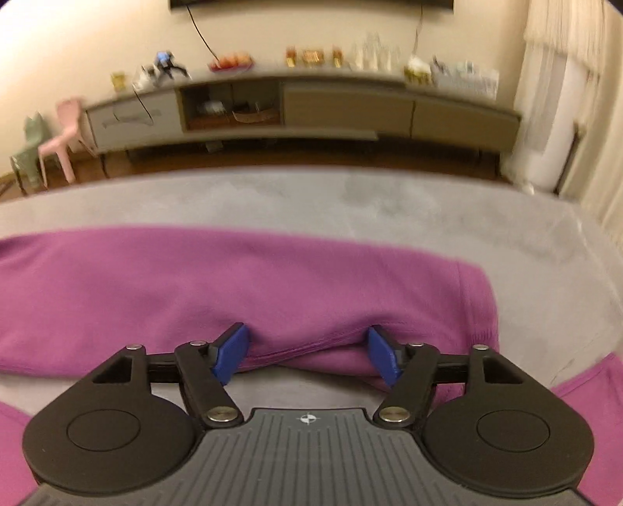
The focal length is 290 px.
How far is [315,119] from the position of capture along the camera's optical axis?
3.672 ft

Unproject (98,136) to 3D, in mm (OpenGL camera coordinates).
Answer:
(-1131, 677, -1156)

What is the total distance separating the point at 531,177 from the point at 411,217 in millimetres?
1399

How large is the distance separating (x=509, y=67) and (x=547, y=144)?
1.719ft

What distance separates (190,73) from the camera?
1.168m

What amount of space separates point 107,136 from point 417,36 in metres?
1.669

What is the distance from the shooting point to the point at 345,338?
128mm

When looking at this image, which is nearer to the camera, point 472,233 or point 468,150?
point 472,233

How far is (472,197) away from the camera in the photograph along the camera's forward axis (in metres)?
0.271

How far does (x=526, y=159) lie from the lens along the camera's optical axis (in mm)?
1091

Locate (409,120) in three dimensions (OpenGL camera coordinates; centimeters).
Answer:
(42.2, 59.9, -107.8)

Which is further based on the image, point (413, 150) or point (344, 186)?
point (413, 150)

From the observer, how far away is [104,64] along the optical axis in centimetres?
112.1

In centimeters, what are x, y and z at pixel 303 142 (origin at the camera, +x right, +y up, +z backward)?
(-3.0, 61.4, -141.1)

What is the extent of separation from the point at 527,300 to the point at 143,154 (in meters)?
1.851

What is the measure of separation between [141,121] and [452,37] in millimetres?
1614

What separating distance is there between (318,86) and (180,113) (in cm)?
63.3

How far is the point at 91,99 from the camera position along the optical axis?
1.268m

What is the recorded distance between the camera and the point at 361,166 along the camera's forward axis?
49.24 inches

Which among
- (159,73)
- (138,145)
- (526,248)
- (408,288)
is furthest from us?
(138,145)

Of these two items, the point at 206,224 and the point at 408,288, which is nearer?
the point at 408,288

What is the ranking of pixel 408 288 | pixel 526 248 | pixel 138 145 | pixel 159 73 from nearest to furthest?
1. pixel 408 288
2. pixel 526 248
3. pixel 159 73
4. pixel 138 145

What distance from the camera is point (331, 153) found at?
133.7cm
